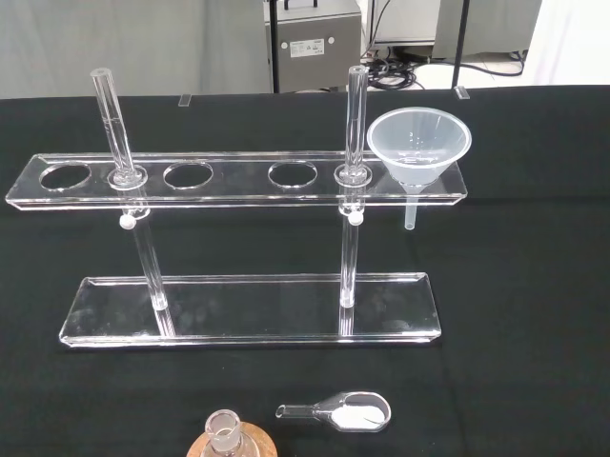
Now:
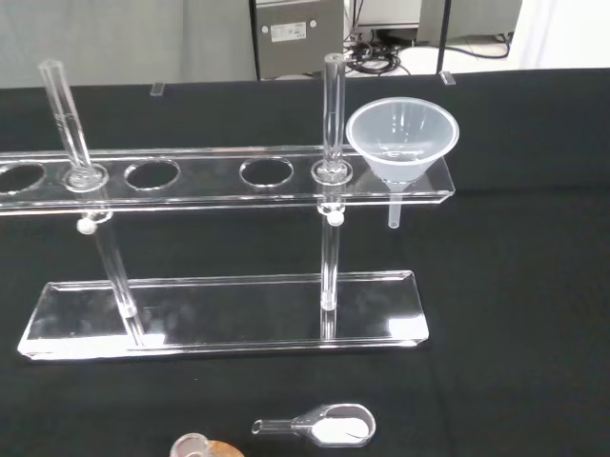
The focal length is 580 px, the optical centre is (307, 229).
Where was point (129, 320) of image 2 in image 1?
[160, 312]
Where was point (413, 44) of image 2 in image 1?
[428, 61]
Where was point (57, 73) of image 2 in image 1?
[106, 81]
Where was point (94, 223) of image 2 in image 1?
[134, 219]
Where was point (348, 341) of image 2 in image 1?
[365, 336]
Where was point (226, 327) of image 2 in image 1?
[250, 321]
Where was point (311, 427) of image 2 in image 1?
[331, 413]
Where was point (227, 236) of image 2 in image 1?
[251, 238]
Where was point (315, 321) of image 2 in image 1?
[334, 317]
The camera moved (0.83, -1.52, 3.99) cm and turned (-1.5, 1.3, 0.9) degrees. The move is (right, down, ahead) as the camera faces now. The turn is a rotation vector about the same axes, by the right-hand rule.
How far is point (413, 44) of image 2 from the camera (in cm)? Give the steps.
Same point in image 1: (428, 61)
Lens distortion: small
Corrected for the turn = (428, 61) rotated by (1.5, -1.3, -0.9) degrees = (412, 43)
Disparity in x = 412 - 413 = -1 px, too small to triangulate
Estimated depth ≈ 258.9 cm
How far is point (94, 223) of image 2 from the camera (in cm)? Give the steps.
Same point in image 1: (134, 219)
Lens distortion: small
Corrected for the turn = (134, 219) rotated by (1.5, -1.3, -0.9) degrees = (119, 207)
Disparity in x = 119 - 94 = 25 px
Pixels from centre = 119 - 307 = -188 px
Depth = (focal length × move right - pixels from centre × move ahead) / disparity = (580 × 0.83 - (-188) × 3.99) / 25 = (481.4 - (-750.12)) / 25 = 1231.52 / 25 = 49.3 cm
